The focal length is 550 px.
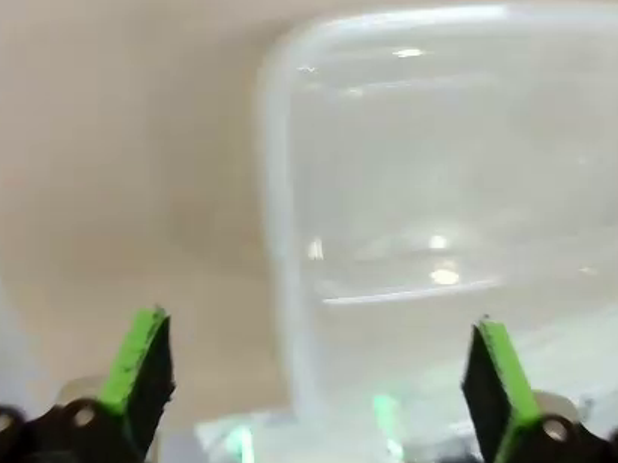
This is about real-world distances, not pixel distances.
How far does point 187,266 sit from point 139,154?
0.076 meters

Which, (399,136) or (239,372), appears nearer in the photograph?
(399,136)

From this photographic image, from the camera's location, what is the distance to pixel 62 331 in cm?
33.3

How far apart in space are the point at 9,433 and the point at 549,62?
1.132 feet

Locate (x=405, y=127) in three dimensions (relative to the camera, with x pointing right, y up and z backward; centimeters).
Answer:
(5.8, 6.2, -31.7)

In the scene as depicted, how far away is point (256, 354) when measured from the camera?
36.3 cm

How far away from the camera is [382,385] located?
39.3 centimetres

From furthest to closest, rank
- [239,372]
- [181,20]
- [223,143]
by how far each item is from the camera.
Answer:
[239,372]
[223,143]
[181,20]

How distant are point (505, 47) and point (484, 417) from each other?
25.4cm

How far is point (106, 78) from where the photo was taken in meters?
0.278

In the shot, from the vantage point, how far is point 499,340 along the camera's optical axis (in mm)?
134

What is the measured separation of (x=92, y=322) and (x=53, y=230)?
0.222 ft

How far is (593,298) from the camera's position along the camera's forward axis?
1.311 ft

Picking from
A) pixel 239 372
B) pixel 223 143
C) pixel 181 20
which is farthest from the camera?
pixel 239 372

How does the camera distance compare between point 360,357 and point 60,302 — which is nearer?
point 60,302

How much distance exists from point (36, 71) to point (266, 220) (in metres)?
0.161

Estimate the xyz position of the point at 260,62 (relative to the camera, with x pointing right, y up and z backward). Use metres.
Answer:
(-0.026, 0.093, -0.290)

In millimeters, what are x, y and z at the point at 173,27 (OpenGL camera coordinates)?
(-73, 110, -274)

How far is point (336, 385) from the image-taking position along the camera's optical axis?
385 mm

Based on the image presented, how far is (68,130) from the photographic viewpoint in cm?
28.4

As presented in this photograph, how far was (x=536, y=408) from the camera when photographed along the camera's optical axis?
0.350 feet

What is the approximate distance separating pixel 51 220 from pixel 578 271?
0.372m

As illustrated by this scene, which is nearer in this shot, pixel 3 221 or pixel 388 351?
pixel 3 221
